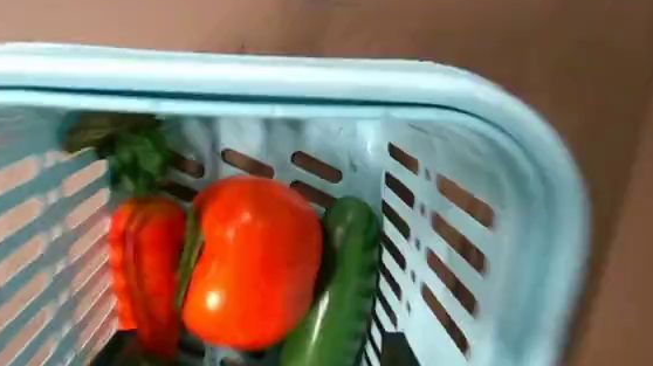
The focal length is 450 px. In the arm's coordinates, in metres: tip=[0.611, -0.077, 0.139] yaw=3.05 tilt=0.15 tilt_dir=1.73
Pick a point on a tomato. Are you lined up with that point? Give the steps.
Tomato: pixel (251, 261)
Spot straight below the gripper: (265, 274)
Gap right in the picture ≈ -0.007 m
Gap up in the picture ≈ 0.006 m
Picture right, in the arm's axes = (cos(yaw), sin(yaw)) = (cos(3.05), sin(3.05)) = (-0.996, 0.091)
Picture up, in the arm's axes = (-sin(yaw), cos(yaw)) = (-0.091, -0.996)
Move = gap right × picture right + gap up × picture up = -0.007 × (-0.996, 0.091) + 0.006 × (-0.091, -0.996) = (0.006, -0.007) m
Target = tip + move = (0.611, -0.077) + (0.006, -0.007) = (0.617, -0.084) m
Length of the move = √(0.006² + (-0.007)²) = 0.009 m
Lined up (within 0.02 m)? 0.009 < 0.02, so yes
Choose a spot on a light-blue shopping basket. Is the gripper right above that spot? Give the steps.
Light-blue shopping basket: pixel (262, 75)
Spot straight below the gripper: (265, 274)
Gap right in the picture ≈ 0.002 m
Gap up in the picture ≈ 0.090 m
Picture right, in the arm's axes = (cos(yaw), sin(yaw)) = (cos(3.05), sin(3.05)) = (-0.996, 0.091)
Picture up, in the arm's axes = (-sin(yaw), cos(yaw)) = (-0.091, -0.996)
Move = gap right × picture right + gap up × picture up = 0.002 × (-0.996, 0.091) + 0.090 × (-0.091, -0.996) = (-0.010, -0.089) m
Target = tip + move = (0.611, -0.077) + (-0.010, -0.089) = (0.601, -0.166) m
Length of the move = √((-0.010)² + (-0.089)²) = 0.090 m
Lined up (within 0.02 m)? 0.090 ≥ 0.02, so no
